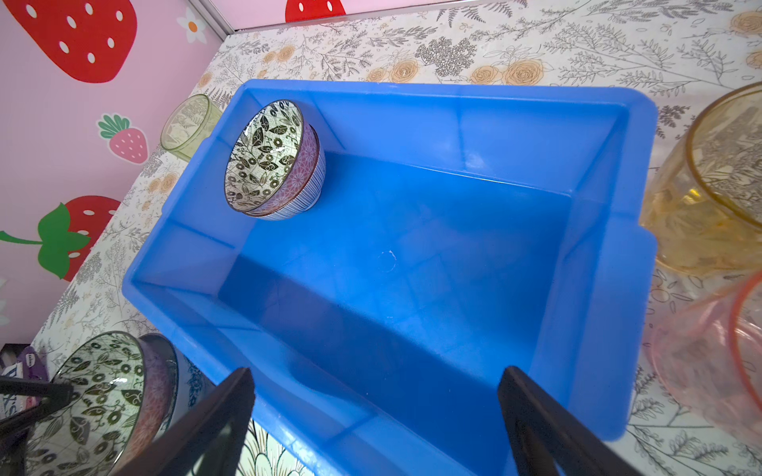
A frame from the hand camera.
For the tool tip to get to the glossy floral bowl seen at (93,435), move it twenty-six centimetres to the left, eighteen centimetres down and eight centimetres forward.
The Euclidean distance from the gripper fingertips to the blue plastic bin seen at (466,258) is seventeen centimetres.
